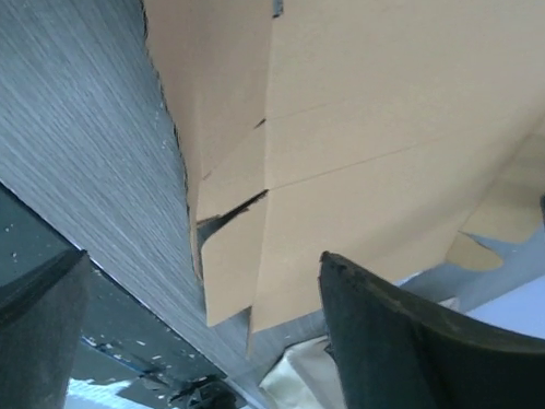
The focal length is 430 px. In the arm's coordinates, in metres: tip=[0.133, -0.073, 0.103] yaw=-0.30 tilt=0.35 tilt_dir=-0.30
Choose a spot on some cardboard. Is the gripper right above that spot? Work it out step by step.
Cardboard: at (376, 105)
Going straight down, the gripper lands at: (134, 99)
Gap right in the picture ~ 0.150 m
Gap up in the picture ~ -0.039 m
Picture right, in the arm's axes = (cos(yaw), sin(yaw)) = (cos(-0.30), sin(-0.30)) = (0.955, -0.296)
Picture up, in the arm's axes = (-sin(yaw), cos(yaw)) = (0.296, 0.955)
Move = gap right * picture right + gap up * picture up = 0.150 * (0.955, -0.296) + (-0.039) * (0.296, 0.955) = (0.132, -0.082) m
New position = tip + move = (0.133, -0.073) + (0.132, -0.082) = (0.265, -0.155) m
Distance to move = sqrt(0.132**2 + (-0.082)**2) = 0.155 m
Lined up (within 0.02 m)? 0.155 >= 0.02, so no
